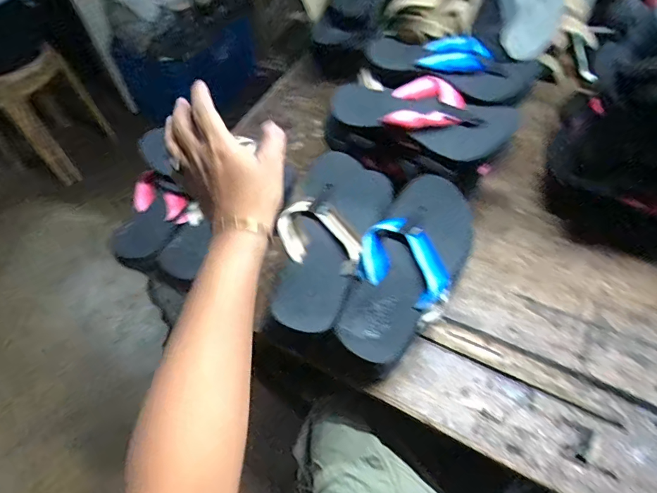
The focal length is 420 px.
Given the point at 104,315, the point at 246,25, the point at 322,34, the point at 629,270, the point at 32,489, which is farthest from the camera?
the point at 246,25

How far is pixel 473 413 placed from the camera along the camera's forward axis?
19.31 inches

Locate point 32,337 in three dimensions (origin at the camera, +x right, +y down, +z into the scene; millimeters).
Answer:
(-944, 289, 1314)

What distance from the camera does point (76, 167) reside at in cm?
164.9

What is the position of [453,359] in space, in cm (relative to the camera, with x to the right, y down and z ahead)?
(15.4, 14.0, 52.7)

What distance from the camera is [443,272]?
464 mm

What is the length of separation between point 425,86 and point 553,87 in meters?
0.40

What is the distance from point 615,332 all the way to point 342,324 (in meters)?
0.35

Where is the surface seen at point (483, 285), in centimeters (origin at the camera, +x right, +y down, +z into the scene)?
(20.9, 5.4, 58.0)

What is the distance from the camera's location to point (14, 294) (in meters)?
1.36

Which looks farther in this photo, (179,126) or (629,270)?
(629,270)

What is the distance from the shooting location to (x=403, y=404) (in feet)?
1.64

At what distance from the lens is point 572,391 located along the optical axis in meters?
0.50

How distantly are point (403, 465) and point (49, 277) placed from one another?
135.8 cm

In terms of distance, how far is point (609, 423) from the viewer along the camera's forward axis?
0.48m

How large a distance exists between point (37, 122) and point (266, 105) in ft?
3.80

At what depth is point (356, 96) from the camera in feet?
2.01

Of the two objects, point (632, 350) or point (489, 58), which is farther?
point (489, 58)

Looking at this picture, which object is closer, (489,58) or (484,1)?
(489,58)

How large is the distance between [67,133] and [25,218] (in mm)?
376

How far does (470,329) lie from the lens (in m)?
0.55

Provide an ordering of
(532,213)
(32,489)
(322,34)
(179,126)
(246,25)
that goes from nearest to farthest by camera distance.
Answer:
1. (179,126)
2. (532,213)
3. (322,34)
4. (32,489)
5. (246,25)

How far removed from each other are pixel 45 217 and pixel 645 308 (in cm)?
166.4
